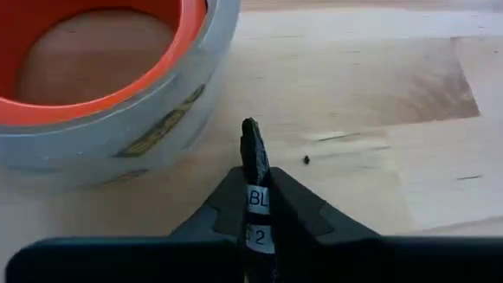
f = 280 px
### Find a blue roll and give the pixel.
I can't answer that: there isn't a blue roll in the photo.

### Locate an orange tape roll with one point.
(65, 50)

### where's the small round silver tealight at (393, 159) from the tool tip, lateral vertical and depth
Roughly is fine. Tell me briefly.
I can't tell, because I don't see any small round silver tealight.

